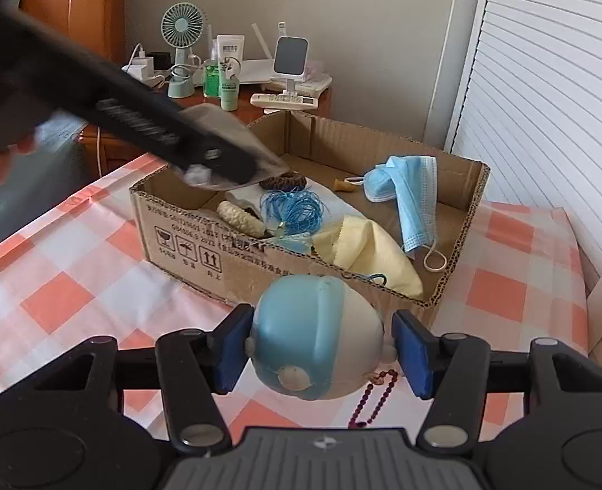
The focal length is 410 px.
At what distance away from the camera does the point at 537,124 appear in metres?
0.576

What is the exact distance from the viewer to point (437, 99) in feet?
3.313

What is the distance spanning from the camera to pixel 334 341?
0.114 meters

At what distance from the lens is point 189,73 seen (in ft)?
2.802

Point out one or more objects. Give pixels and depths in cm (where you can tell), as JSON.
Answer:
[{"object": "small fan", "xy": [182, 30], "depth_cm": 78.8}, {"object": "red bead chain", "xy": [374, 397]}, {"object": "box", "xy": [206, 250], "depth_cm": 30.8}]

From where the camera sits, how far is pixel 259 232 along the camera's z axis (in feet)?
1.175

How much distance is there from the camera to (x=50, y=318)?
1.004 ft

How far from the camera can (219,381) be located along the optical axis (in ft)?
0.312

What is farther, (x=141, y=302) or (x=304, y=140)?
(x=304, y=140)

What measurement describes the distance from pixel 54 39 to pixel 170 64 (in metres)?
0.936

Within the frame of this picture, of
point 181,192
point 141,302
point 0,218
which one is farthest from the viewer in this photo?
point 0,218

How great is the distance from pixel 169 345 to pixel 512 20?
2.789 feet

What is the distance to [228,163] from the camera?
0.169 meters

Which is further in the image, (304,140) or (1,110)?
(304,140)

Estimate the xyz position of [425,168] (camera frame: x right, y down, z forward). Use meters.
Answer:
(0.117, -0.071, 0.373)

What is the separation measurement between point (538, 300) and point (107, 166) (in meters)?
0.760

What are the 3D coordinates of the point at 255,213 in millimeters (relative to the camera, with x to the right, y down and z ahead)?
(-42, -29, 386)

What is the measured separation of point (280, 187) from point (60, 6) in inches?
31.87
